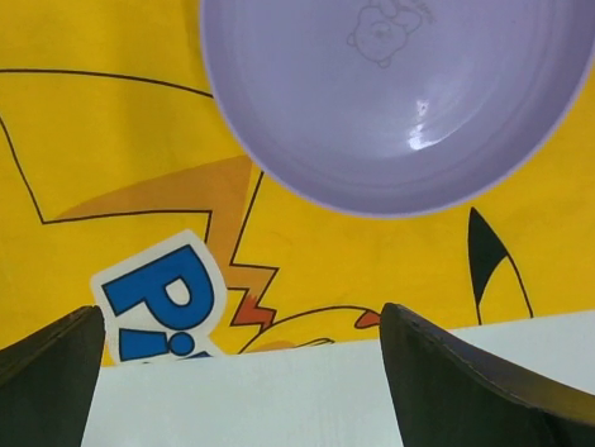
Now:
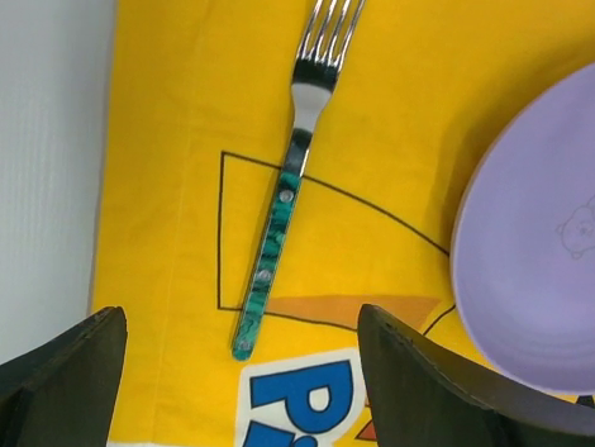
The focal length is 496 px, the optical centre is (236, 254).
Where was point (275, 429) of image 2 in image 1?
[146, 333]
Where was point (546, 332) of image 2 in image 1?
[386, 158]
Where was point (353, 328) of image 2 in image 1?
[178, 209]
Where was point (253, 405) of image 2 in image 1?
[117, 313]
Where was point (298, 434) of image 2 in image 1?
[169, 333]
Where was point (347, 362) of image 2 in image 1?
[188, 247]
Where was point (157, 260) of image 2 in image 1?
out of view
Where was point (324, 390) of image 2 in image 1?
[179, 282]
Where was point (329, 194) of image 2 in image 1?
[95, 80]
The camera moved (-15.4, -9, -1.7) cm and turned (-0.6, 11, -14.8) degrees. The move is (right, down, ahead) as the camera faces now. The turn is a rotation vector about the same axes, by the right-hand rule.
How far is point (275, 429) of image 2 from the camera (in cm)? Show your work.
In image 1: (146, 333)
Lens distortion: small
Corrected for the turn = (146, 333) rotated by (0.6, -11, 14.8) degrees = (26, 292)
Parallax in x = 26 - 275 = -249 px
Pixels from centre = 26 - 236 = -210 px
Depth = (focal length × move right - pixels from centre × move ahead) / parallax = (496 × (-15.4) - (-210) × (-1.7)) / (-249) = (-7638.4 - 357) / (-249) = -7995.4 / (-249) = 32.1 cm
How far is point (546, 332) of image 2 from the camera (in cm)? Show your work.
In image 1: (386, 158)
Lens distortion: small
Corrected for the turn = (386, 158) rotated by (0.6, -11, 14.8) degrees = (307, 185)
Parallax in x = 307 - 546 = -239 px
Pixels from centre = 307 - 236 = 71 px
Depth = (focal length × move right - pixels from centre × move ahead) / parallax = (496 × (-15.4) - 71 × (-1.7)) / (-239) = (-7638.4 - (-120.7)) / (-239) = -7517.7 / (-239) = 31.5 cm
